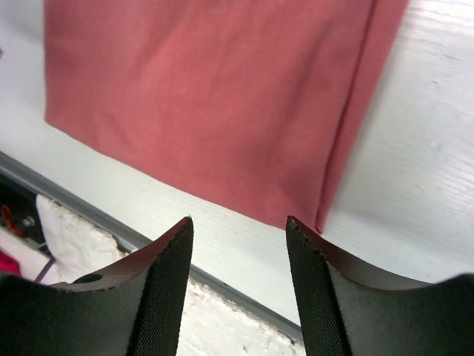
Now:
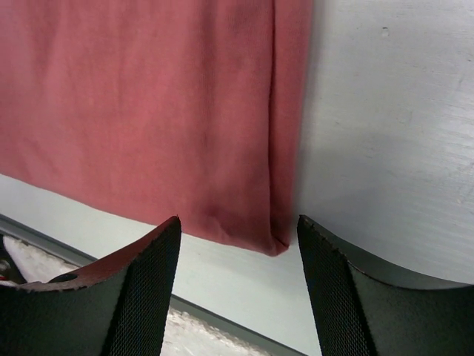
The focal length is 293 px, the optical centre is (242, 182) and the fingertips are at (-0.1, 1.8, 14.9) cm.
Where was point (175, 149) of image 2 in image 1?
[247, 141]
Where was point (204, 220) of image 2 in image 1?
[256, 203]
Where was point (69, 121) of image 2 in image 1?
[158, 102]
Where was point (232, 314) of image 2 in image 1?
[250, 290]
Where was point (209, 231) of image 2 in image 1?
[259, 213]
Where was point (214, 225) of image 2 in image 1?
[263, 208]
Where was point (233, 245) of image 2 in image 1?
[278, 227]
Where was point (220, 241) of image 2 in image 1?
[267, 222]
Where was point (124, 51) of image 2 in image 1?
[226, 58]
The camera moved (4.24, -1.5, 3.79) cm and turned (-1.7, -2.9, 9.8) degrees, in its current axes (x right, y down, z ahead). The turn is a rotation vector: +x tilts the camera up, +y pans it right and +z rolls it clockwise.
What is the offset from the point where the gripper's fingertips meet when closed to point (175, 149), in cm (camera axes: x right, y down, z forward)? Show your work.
In image 1: (247, 141)
Lens distortion: small
With the camera's turn undone = (247, 141) rotated by (1.7, 2.9, -9.8) degrees = (254, 131)
Parallax in x = 254 − 175 = 79 px
Pixels from centre = 254 − 242 = 12 px
Depth = (focal length × move right − pixels from centre × move ahead) ÷ parallax = (293 × 4.24 − 12 × 3.79) ÷ 79 = (1242.32 − 45.48) ÷ 79 = 1196.84 ÷ 79 = 15.1 cm
Right of the camera = (x − centre x) × depth ÷ focal length = (175 − 242) × 15.1 ÷ 293 = -3.5 cm
Down from the camera = (y − centre y) × depth ÷ focal length = (149 − 182) × 15.1 ÷ 293 = -1.7 cm
Offset = (right, down, depth) − fingertips = (-3.5, -1.7, 15.1) − (-0.1, 1.8, 14.9) = (-3.4, -3.5, 0.2) cm
Is that point where the fingertips would close? no
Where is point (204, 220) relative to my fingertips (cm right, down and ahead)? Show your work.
In image 1: (256, 203)
Lens distortion: small
With the camera's turn undone = (256, 203) rotated by (1.7, 2.9, -9.8) degrees = (273, 190)
Parallax in x = 273 − 204 = 69 px
Pixels from centre = 273 − 242 = 31 px
Depth = (focal length × move right − pixels from centre × move ahead) ÷ parallax = (293 × 4.24 − 31 × 3.79) ÷ 69 = (1242.32 − 117.49) ÷ 69 = 1124.83 ÷ 69 = 16.3 cm
Right of the camera = (x − centre x) × depth ÷ focal length = (204 − 242) × 16.3 ÷ 293 = -2.1 cm
Down from the camera = (y − centre y) × depth ÷ focal length = (220 − 182) × 16.3 ÷ 293 = 2.1 cm
Offset = (right, down, depth) − fingertips = (-2.1, 2.1, 16.3) − (-0.1, 1.8, 14.9) = (-2.0, 0.3, 1.4) cm
Is that point where the fingertips would close? maybe
